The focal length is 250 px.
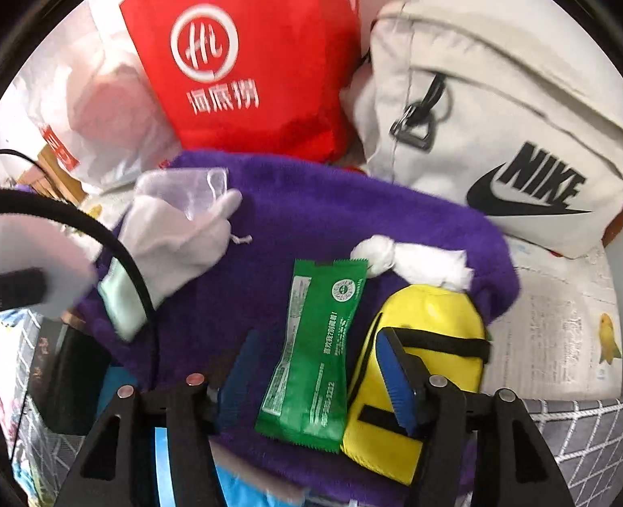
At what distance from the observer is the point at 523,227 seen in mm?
162

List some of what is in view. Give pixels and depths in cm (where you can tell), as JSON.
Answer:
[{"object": "yellow pouch", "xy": [425, 356]}, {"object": "white knotted cloth", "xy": [412, 255], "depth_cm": 16.2}, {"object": "purple cloth", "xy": [312, 203], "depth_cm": 21.1}, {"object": "dark book", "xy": [69, 381]}, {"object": "green snack packet", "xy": [316, 348], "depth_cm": 14.4}, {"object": "grey Nike bag", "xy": [514, 133]}]

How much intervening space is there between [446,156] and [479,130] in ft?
0.12

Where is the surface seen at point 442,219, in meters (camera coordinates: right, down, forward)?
(0.099, -0.027, 0.169)

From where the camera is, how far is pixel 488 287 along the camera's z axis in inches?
5.04

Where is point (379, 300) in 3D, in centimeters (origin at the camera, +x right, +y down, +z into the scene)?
(4.6, 3.2, 16.3)

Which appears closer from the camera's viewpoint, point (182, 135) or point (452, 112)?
point (452, 112)

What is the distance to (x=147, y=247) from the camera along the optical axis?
0.516ft

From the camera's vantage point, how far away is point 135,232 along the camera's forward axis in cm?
15.8

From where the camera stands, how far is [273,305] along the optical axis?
173 mm

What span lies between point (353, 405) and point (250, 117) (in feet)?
0.84

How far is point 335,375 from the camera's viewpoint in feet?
0.43

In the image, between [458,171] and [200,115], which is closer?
[458,171]

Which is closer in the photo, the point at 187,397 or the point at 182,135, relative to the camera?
the point at 187,397

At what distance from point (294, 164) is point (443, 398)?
0.20m

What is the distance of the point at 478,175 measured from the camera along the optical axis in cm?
15.0

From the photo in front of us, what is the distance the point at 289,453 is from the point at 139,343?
14.1 centimetres

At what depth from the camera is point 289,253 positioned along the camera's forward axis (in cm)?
19.4
